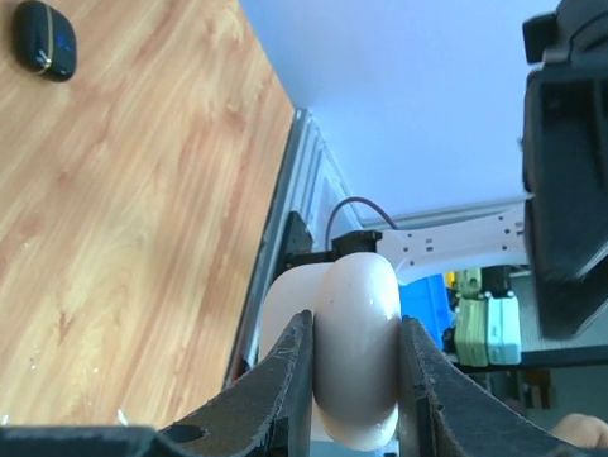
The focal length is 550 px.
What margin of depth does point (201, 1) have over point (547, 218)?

Around 491 mm.

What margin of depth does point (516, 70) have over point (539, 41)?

Around 498 mm.

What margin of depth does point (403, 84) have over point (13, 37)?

Around 441 mm.

